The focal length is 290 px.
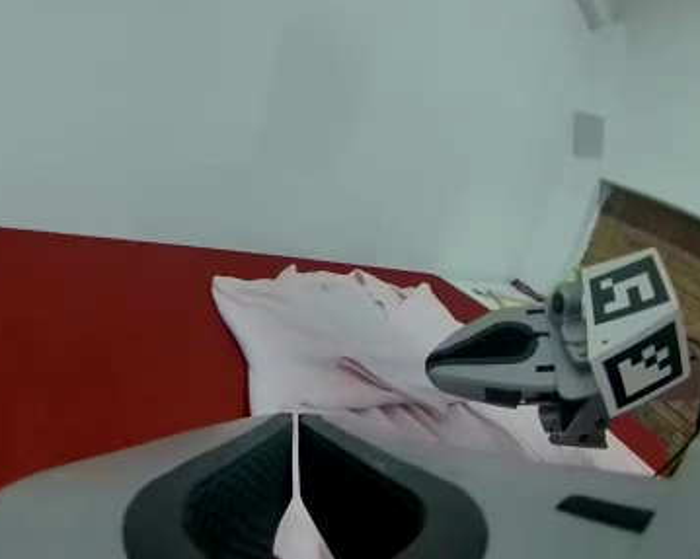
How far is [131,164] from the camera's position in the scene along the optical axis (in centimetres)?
38.3

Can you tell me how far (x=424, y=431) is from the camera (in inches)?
11.36

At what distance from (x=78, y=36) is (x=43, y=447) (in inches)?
21.24

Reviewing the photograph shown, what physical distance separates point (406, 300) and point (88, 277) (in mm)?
544

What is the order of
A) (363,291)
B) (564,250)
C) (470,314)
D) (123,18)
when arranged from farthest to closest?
(564,250) > (470,314) > (363,291) > (123,18)

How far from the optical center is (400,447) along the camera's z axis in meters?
0.082

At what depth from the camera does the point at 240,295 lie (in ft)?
1.247

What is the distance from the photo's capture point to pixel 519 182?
1.059 metres

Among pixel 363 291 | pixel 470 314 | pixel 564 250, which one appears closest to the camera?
pixel 363 291

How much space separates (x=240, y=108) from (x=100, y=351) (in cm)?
44.8

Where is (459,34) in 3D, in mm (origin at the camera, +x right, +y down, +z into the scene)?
(308, -620, 623)

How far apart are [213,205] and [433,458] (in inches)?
21.39

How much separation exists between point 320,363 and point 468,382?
0.521 ft

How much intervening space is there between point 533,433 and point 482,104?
2.749 ft

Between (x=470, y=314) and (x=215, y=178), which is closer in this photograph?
(x=215, y=178)

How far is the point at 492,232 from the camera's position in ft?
3.569

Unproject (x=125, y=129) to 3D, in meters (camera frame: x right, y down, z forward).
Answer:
(-0.350, -0.246, 0.353)

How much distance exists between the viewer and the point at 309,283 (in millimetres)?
540

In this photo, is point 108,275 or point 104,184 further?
point 104,184

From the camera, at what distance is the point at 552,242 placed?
4.378ft

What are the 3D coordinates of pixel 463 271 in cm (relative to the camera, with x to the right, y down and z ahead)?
(41.7, -2.7, 108.5)

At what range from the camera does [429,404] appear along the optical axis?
12.34 inches

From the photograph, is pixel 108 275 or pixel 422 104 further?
pixel 422 104
